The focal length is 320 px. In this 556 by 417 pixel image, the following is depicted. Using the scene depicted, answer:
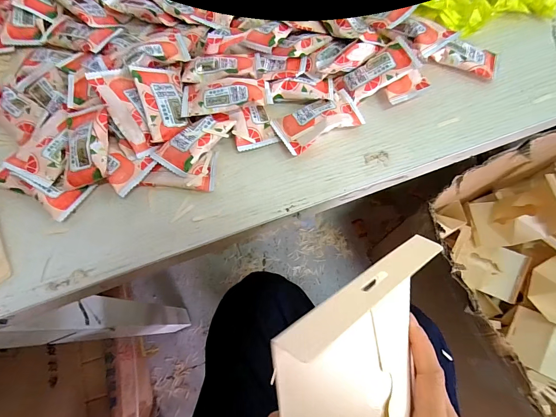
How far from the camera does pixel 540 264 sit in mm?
765

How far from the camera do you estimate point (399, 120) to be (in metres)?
0.29

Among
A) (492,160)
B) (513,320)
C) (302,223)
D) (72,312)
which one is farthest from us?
(302,223)

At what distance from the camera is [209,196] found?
0.857ft

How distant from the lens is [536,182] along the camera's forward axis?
835 mm

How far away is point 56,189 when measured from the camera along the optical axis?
0.25 m

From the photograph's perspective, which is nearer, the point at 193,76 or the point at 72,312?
the point at 193,76

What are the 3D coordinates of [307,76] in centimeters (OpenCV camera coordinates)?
(2.7, -11.9, 28.7)

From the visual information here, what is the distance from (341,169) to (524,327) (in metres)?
0.76

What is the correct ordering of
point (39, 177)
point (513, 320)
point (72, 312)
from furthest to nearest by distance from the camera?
point (513, 320), point (72, 312), point (39, 177)

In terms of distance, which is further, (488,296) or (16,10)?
(488,296)

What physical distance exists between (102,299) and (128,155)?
1.016 feet

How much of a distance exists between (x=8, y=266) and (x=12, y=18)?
0.25m

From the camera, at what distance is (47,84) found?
10.91 inches

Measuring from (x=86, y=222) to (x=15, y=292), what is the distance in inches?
2.68

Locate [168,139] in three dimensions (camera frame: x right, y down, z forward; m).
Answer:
(-0.090, -0.056, 0.258)

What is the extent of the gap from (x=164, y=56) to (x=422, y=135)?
0.24 m

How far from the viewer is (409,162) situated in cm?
27.3

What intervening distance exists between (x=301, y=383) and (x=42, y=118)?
0.947ft

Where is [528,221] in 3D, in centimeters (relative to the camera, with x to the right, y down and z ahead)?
(57.8, 3.0, 73.3)

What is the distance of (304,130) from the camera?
271 millimetres

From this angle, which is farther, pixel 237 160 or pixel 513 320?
pixel 513 320

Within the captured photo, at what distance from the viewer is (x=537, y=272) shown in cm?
76.4
